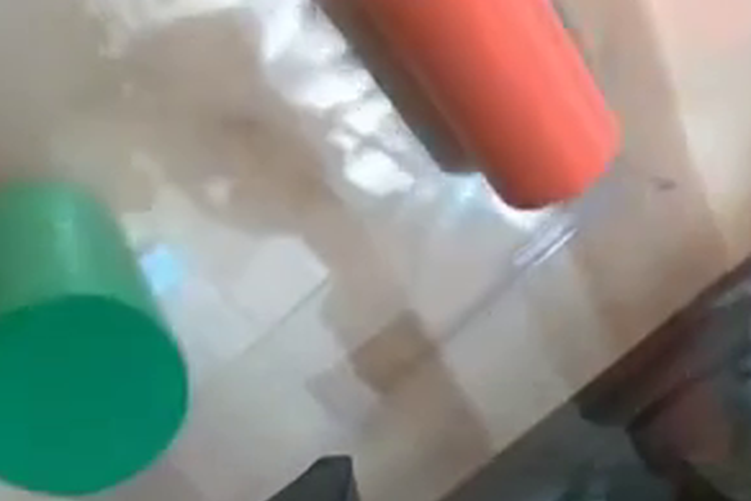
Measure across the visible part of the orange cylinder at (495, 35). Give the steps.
True size ~ 2.9 cm
Edge pixels: (418, 78), (551, 5)
Size in the image = sqrt((551 - 418)**2 + (78 - 5)**2) = 152 px
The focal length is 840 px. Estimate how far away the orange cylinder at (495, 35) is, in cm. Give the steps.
Depth = focal length * true size / size in the image = 840 * 2.9 / 152 = 16.0 cm
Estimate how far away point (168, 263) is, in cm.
17.5
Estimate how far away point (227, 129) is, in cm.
16.9
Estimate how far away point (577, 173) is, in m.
0.177
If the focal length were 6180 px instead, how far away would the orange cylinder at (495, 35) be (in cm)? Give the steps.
Depth = focal length * true size / size in the image = 6180 * 2.9 / 152 = 117.9 cm
